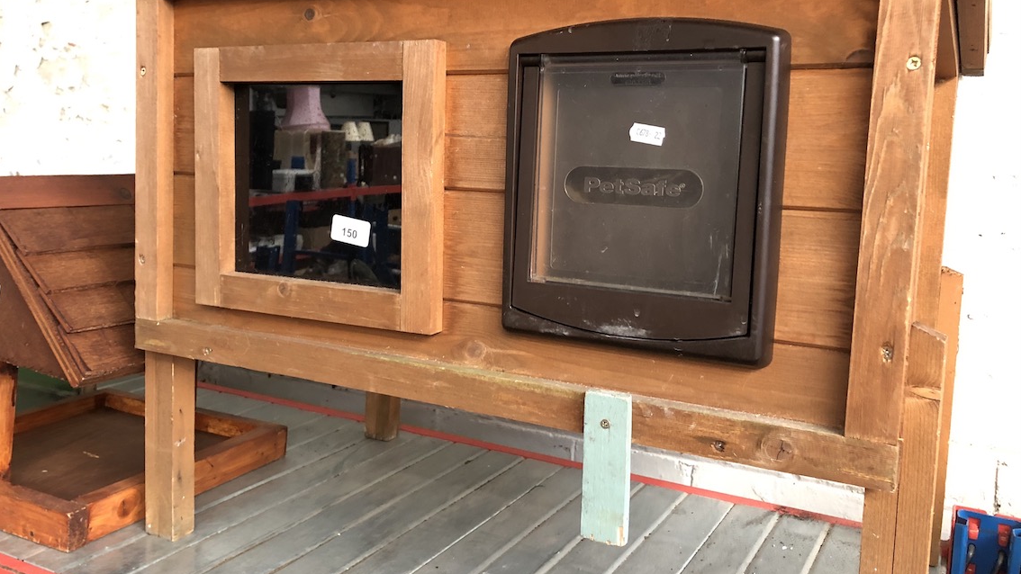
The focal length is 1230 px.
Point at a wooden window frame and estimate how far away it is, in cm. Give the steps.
Location: (412, 183)
Opposite edges: (291, 45), (362, 326)
Span in the image = sqrt((362 - 291)^2 + (326 - 45)^2) = 290 px
Actual span ≈ 22.8 cm
Depth = focal length * actual span / span in the image = 1230 * 22.8 / 290 = 96.7 cm
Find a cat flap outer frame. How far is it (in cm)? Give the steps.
Location: (647, 184)
Opposite edges: (647, 18), (647, 346)
Span in the image = 346 - 18 = 328 px
Actual span ≈ 22.7 cm
Depth = focal length * actual span / span in the image = 1230 * 22.7 / 328 = 85.1 cm
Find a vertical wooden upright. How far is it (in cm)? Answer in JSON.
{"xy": [157, 277], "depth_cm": 106.3}
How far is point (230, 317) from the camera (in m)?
1.047
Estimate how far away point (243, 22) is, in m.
1.021
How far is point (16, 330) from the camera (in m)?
1.085
